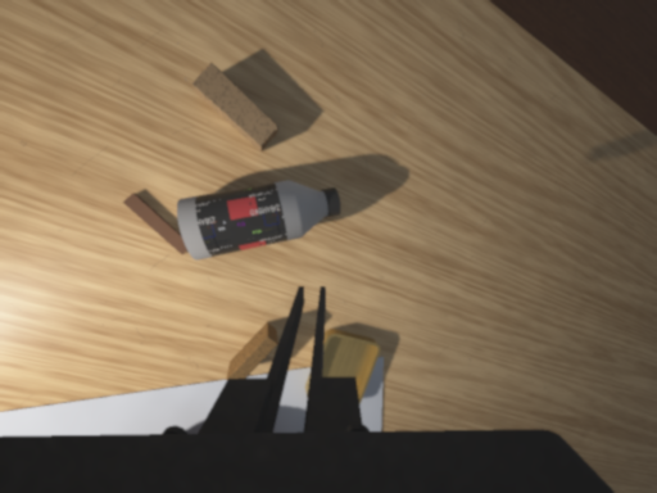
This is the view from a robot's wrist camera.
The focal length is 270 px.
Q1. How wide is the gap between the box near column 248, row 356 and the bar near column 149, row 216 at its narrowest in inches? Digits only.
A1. 5

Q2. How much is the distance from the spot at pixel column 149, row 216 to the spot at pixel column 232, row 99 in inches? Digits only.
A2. 5

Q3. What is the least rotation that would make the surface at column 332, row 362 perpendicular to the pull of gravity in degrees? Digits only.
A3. 0

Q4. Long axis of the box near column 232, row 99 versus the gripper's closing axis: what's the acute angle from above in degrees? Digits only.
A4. 43

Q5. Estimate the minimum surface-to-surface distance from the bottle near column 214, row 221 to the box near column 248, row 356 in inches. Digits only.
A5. 4

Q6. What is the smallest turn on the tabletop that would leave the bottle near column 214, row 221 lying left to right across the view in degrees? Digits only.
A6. 11

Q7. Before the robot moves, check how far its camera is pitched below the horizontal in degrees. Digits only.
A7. 74

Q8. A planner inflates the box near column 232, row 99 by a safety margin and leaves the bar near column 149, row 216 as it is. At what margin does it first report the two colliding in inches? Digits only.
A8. 4

